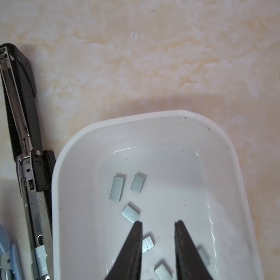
<question>Could you estimate how far the long black stapler near 24,145 is from the camera (centimeters)?</question>
<answer>That's 19.7 cm.</answer>
<question>What's the spatial distance between the long black stapler near 24,145 and the white tray near 153,116 (centimeters)?</question>
<answer>Roughly 15.5 cm in a straight line.</answer>
<question>How far from the surface at 10,159 is the surface at 134,60 (centimeters)?</question>
<answer>That's roughly 20.6 cm.</answer>
<question>What's the 3D distance the surface at 129,170 to the surface at 152,209 (centimeters)?</question>
<answer>Looks like 5.2 cm.</answer>
<question>Tell me the distance from the viewpoint to the white tray near 153,116. Report lengths in centimeters.</question>
<answer>Close to 14.4 cm.</answer>
<question>What's the 3D distance the surface at 72,30 to the surface at 47,102 (centimeters)?</question>
<answer>roughly 10.8 cm</answer>
